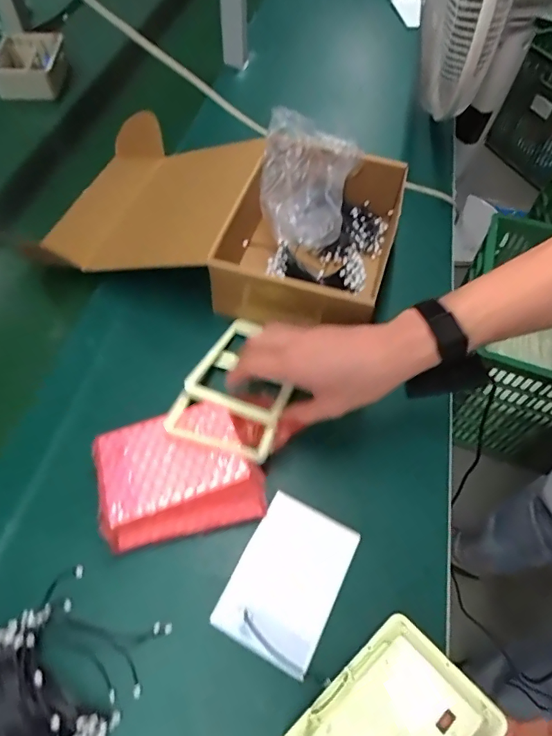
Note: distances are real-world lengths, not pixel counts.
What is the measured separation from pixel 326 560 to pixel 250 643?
0.094m

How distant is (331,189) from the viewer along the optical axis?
1.936 feet

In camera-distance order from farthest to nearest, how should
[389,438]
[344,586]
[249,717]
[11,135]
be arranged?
[11,135] > [389,438] > [344,586] > [249,717]

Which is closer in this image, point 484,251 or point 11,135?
point 11,135

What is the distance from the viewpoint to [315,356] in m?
0.419

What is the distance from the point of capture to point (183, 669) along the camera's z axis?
0.381 m

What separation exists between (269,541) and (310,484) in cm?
6.8

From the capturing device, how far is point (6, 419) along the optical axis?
53.8 centimetres

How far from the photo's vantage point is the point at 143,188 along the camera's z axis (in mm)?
645

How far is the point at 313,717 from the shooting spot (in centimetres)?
34.2

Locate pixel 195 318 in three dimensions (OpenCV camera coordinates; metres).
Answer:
(-0.096, -0.060, 0.553)

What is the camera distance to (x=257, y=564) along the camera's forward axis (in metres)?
0.418

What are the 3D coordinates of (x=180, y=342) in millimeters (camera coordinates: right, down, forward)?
(-115, -31, 557)

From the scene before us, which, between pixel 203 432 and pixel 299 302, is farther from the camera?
pixel 299 302

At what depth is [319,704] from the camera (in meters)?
0.348

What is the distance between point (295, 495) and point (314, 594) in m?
0.088

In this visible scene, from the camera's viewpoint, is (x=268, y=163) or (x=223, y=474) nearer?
(x=223, y=474)

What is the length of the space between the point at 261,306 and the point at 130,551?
0.986ft

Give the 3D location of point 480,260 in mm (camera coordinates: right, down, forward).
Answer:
(524, -276, 1182)

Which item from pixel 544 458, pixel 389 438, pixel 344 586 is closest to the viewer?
pixel 344 586

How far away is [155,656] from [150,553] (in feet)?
0.260

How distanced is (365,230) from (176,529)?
17.71 inches

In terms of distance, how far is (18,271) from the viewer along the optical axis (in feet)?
2.032
